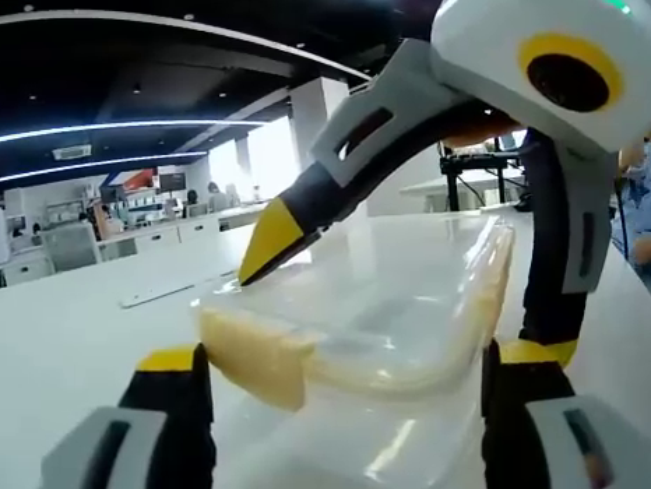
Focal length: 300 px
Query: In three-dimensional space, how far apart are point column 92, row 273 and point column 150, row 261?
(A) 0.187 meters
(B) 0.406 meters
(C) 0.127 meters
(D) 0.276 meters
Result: A
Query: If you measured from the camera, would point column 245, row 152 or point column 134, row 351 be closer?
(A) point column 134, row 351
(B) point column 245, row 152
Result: A
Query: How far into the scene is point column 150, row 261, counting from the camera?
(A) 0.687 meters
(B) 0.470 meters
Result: A
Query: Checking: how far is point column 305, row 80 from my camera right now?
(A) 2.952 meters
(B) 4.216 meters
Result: B
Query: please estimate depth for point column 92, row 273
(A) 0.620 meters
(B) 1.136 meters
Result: A
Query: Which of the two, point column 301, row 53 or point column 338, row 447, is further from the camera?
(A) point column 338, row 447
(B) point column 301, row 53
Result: B
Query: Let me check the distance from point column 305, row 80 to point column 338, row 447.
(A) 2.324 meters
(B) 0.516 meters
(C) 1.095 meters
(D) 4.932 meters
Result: D
